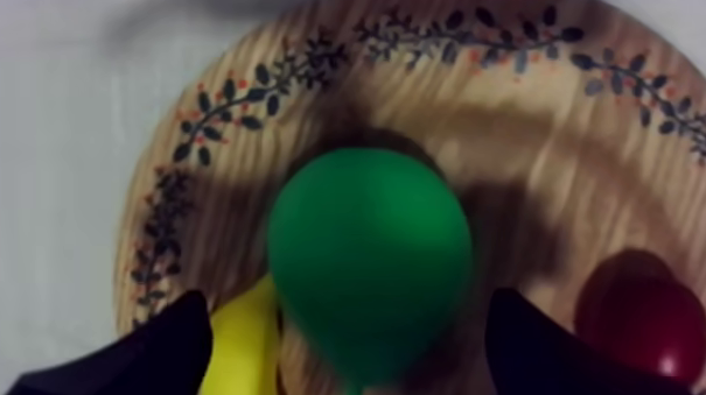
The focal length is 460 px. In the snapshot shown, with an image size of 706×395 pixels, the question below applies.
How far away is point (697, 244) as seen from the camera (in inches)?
5.69

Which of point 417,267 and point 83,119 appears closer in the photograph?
point 417,267

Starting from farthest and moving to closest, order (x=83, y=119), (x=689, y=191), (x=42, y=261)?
(x=42, y=261), (x=83, y=119), (x=689, y=191)

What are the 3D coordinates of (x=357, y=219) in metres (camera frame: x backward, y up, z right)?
(-0.120, -0.006, 0.001)

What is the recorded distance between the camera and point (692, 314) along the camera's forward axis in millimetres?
121

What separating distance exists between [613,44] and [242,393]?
0.618 feet

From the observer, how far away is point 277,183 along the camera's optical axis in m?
0.17

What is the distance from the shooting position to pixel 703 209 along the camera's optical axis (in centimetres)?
14.1

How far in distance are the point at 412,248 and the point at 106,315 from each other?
0.17 meters

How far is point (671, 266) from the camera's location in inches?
5.91

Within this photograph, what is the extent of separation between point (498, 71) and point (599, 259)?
0.08 m

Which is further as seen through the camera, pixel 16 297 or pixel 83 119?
pixel 16 297

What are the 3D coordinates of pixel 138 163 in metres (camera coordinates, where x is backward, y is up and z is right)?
(-0.168, 0.014, -0.087)

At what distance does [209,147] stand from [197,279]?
56 millimetres

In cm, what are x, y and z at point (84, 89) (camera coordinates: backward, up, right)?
(-17.4, 4.9, -12.1)

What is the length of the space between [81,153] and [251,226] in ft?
0.30

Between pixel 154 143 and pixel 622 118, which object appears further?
pixel 154 143

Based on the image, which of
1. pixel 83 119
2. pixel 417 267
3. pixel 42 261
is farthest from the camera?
pixel 42 261

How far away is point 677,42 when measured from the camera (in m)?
0.14

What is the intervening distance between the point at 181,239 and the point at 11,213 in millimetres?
120

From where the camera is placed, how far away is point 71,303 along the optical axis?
202 mm

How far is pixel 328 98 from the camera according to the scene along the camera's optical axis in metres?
0.16

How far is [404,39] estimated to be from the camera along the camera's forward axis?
0.482ft
